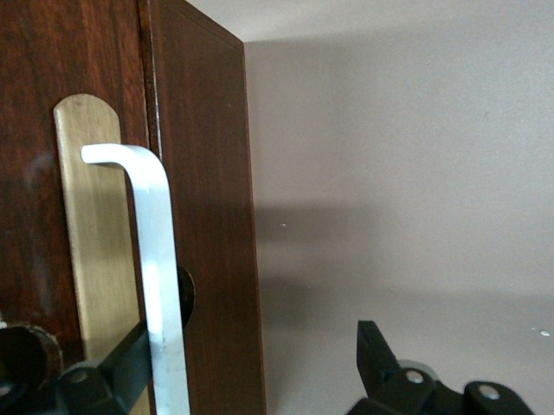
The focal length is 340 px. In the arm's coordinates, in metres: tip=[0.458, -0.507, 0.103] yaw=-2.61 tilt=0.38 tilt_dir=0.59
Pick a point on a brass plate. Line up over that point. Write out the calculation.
Brass plate: at (86, 217)
Spot straight below the gripper: (320, 273)
Error right in the image ~ -0.053 m
Error up in the image ~ 0.065 m
Image right, in the arm's axes = (cos(yaw), sin(yaw)) = (cos(-2.61), sin(-2.61)) = (-0.862, -0.507)
Image up, in the arm's axes = (-sin(yaw), cos(yaw)) = (0.507, -0.862)
Move = error right * image right + error up * image up = -0.053 * (-0.862, -0.507) + 0.065 * (0.507, -0.862) = (0.079, -0.029) m
Target = tip + move = (0.458, -0.507) + (0.079, -0.029) = (0.537, -0.536) m
Length of the move = sqrt(0.079**2 + (-0.029)**2) = 0.084 m
Lined up to begin with (within 0.02 m)? 0.084 >= 0.02, so no
